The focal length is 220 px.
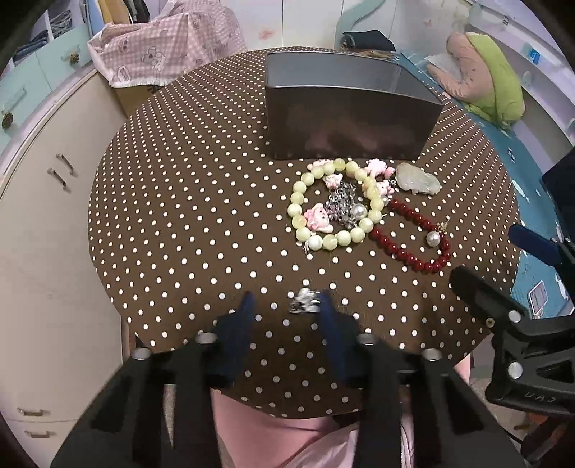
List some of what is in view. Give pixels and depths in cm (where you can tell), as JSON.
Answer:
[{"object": "silver chain", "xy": [341, 202]}, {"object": "pale green bead bracelet", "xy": [297, 198]}, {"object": "grey metal box", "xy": [345, 108], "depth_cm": 13.6}, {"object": "pink checked cloth", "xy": [162, 40]}, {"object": "cream cabinet", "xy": [43, 234]}, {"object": "round brown dotted table", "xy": [180, 216], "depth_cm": 15.8}]

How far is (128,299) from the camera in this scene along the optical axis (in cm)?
12.7

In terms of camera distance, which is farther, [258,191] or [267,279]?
[258,191]

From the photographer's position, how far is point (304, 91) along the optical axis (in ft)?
0.402

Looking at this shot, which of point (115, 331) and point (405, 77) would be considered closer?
point (405, 77)

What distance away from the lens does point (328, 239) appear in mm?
137

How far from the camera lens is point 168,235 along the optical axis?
150 millimetres

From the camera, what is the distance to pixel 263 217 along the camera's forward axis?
155 millimetres

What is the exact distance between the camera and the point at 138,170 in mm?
183

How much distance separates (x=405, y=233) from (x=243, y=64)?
1.245ft

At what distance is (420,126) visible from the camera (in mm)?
147

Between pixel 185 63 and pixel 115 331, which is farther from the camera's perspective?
pixel 115 331

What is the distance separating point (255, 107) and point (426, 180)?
0.645 feet

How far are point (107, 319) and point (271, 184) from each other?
34.66 inches

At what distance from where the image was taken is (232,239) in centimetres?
14.8

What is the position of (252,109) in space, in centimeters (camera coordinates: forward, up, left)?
(21.8, 14.8, 4.1)

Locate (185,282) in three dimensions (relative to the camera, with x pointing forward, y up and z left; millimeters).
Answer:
(135, -27, 68)

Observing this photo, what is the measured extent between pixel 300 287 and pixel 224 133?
169mm
